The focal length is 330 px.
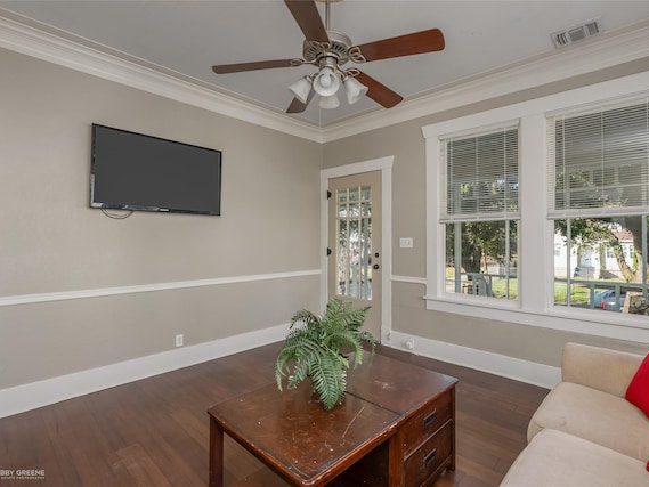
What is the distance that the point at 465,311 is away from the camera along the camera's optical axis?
10.9 feet

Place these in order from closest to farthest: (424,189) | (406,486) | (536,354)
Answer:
(406,486) → (536,354) → (424,189)

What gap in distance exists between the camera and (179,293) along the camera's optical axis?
3.32m

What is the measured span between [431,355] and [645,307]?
1805 mm

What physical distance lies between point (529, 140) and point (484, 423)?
7.78 feet

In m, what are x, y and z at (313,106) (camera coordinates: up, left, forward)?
(1.59, 0.13, 3.86)

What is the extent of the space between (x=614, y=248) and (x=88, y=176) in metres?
4.31

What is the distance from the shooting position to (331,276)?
4562 millimetres

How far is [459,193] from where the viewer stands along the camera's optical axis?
11.3 ft

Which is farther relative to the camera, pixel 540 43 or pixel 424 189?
pixel 424 189

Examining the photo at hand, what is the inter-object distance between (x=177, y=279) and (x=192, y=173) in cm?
107

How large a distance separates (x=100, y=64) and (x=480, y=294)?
4.04 meters

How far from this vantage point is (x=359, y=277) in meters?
4.23

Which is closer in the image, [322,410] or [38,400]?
[322,410]

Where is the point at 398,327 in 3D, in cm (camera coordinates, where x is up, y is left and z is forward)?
(-98, -86, 382)

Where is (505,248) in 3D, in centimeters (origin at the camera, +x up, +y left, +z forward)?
(-5, -174, 316)

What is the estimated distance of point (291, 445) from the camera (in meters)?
1.26

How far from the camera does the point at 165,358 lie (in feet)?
10.5

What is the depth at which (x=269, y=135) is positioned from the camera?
4.10 m

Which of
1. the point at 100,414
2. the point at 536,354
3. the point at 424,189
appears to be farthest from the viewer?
the point at 424,189

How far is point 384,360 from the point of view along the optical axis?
2.09 meters

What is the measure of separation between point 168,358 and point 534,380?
11.0 feet
